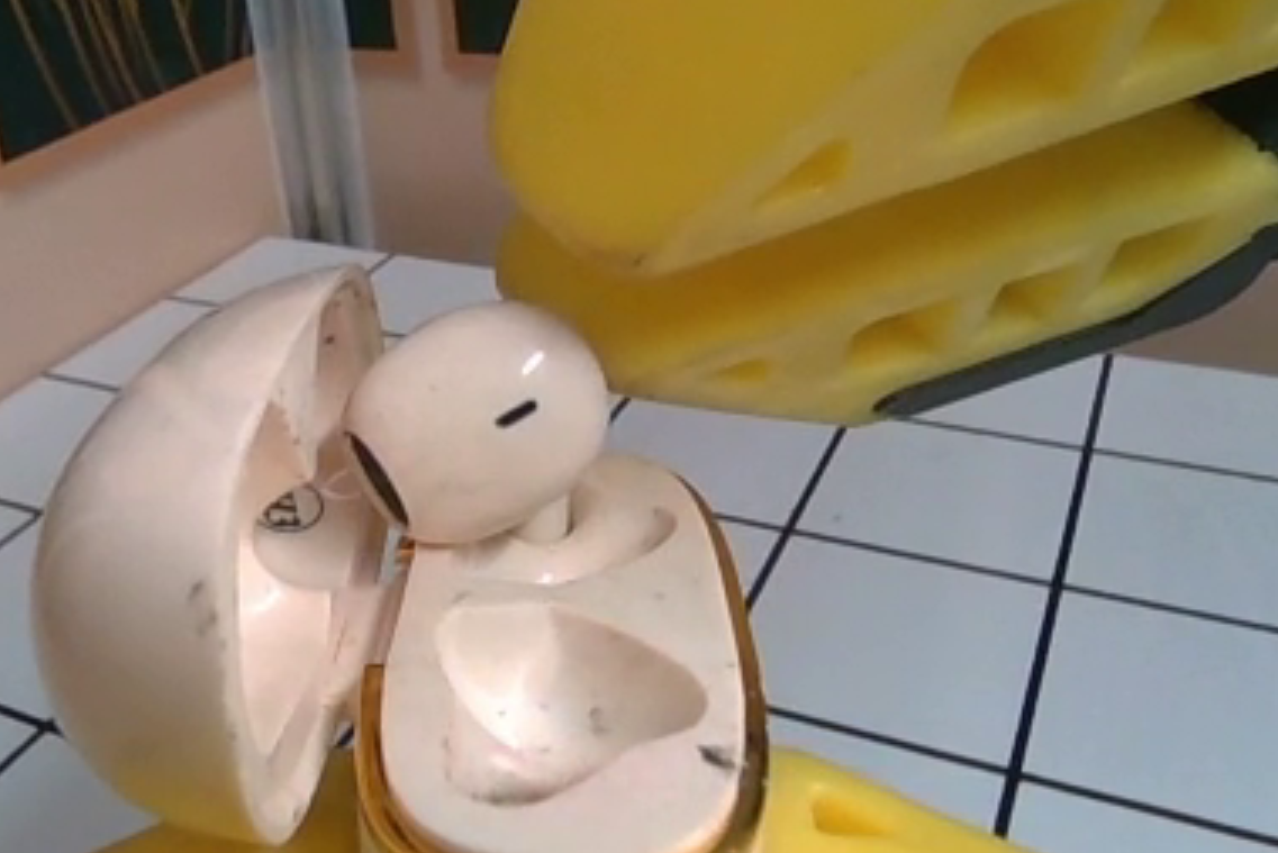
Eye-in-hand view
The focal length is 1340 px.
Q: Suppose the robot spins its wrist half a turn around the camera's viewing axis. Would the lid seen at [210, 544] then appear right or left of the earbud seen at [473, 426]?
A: Right
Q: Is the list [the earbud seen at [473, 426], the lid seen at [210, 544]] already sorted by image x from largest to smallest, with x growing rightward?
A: Yes
